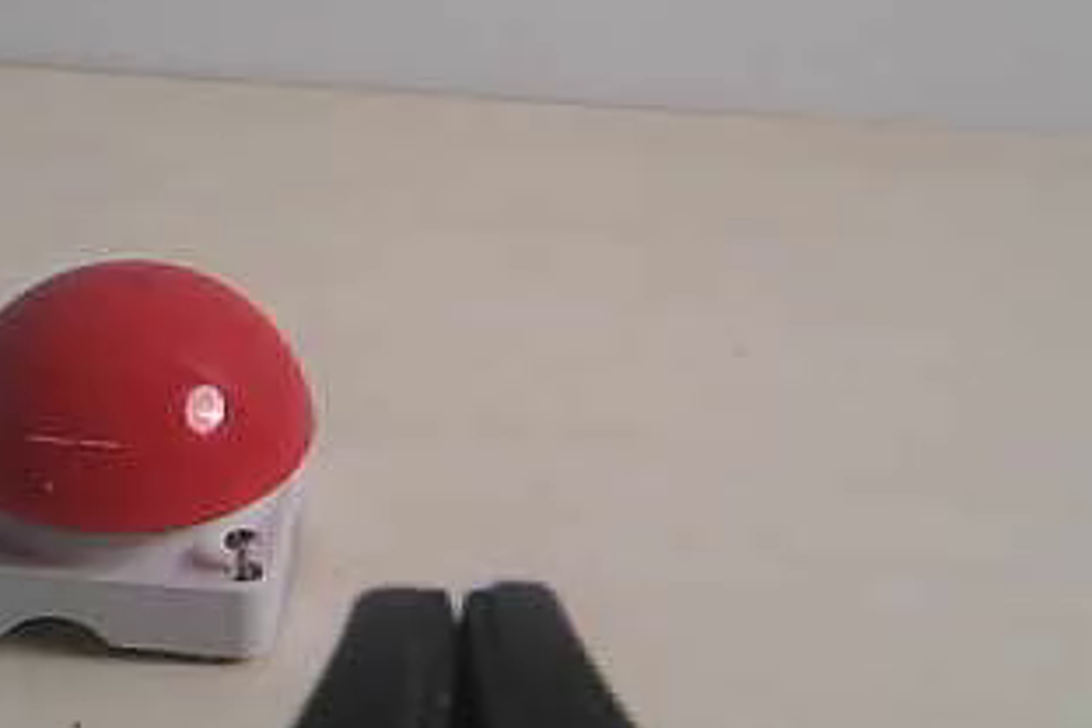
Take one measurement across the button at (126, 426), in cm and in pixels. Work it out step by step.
Physical size ~ 9.1 cm
Edges: (96, 637), (150, 259)
Size in the image = sqrt((150 - 96)**2 + (637 - 259)**2) = 382 px
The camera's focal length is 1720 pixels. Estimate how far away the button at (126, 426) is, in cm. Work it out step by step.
Depth = focal length * physical size / size in the image = 1720 * 9.1 / 382 = 41.0 cm
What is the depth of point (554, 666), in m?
0.102
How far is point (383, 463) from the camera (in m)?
0.487
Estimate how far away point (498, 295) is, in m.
0.572
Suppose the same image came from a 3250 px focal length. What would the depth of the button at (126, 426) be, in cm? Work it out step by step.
Depth = focal length * physical size / size in the image = 3250 * 9.1 / 382 = 77.4 cm
